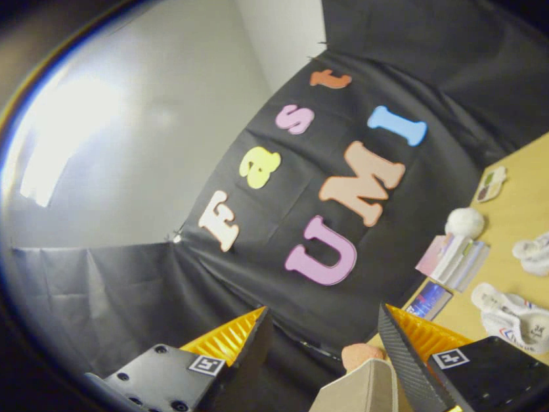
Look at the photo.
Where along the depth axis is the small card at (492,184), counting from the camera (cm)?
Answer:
Approx. 52.0 cm
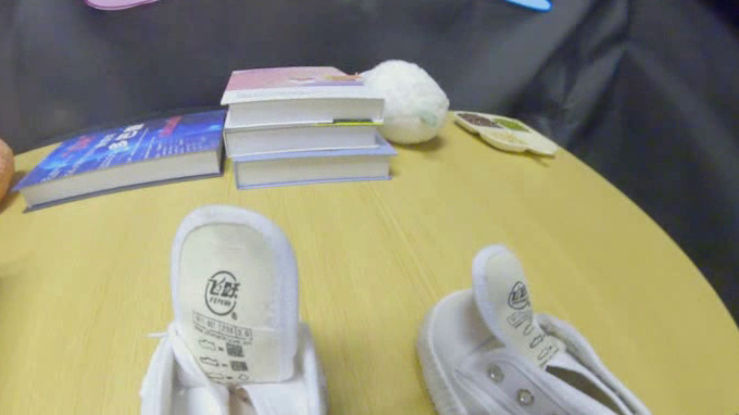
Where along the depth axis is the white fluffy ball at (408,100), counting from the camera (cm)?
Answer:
Approx. 42.6 cm
